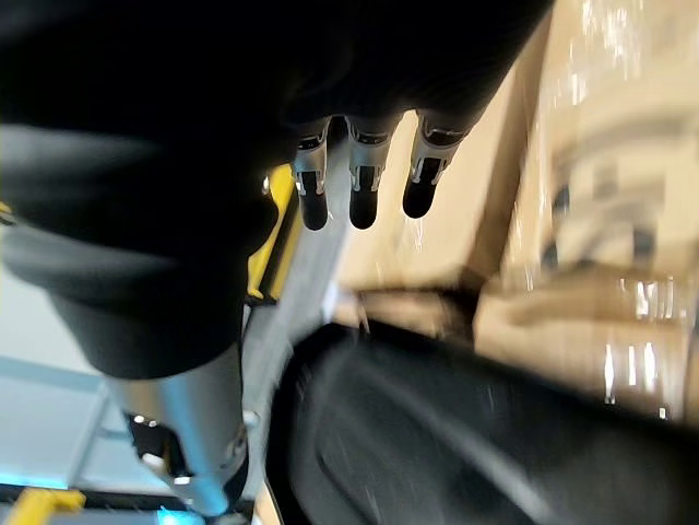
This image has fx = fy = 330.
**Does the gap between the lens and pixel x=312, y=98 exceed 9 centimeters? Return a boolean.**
False

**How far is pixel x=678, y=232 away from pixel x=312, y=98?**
Straight line: 18.9 centimeters.

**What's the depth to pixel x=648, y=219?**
The depth is 16.6 centimeters.

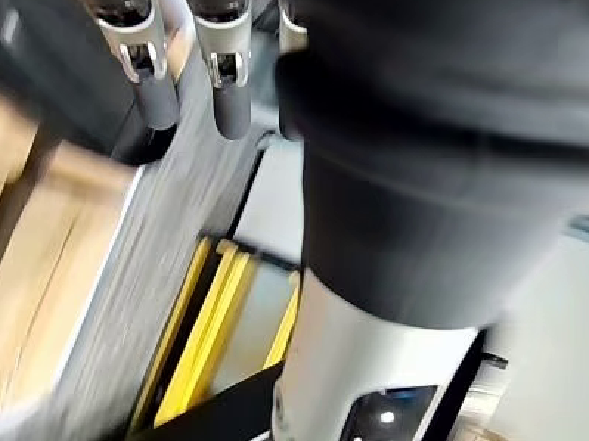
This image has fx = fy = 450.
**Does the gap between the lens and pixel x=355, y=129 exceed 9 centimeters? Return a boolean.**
False

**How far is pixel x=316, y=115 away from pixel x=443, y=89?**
Straight line: 2.1 centimeters.

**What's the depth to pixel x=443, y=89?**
The depth is 6.1 centimeters.

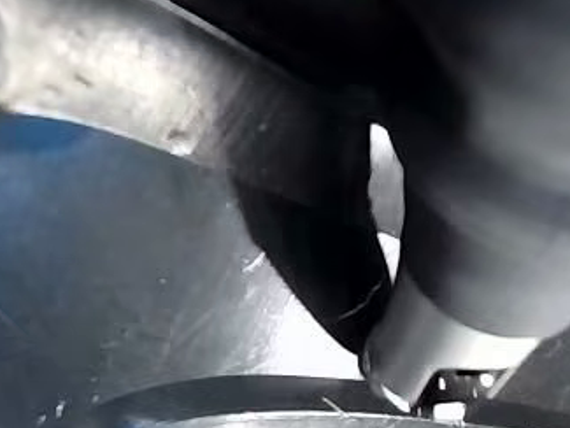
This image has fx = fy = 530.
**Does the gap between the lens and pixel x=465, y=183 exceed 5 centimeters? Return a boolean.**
True

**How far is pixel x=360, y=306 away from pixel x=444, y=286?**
Straight line: 2.8 centimeters.

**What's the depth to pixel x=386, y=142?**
The depth is 9.6 centimeters.

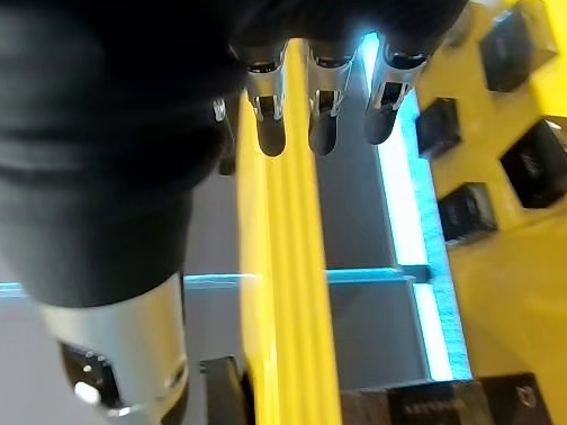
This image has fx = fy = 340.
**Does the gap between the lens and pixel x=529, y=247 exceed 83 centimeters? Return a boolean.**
False

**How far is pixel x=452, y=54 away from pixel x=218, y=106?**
Straight line: 75.4 centimeters.

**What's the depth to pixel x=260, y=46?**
The depth is 7.3 centimeters.

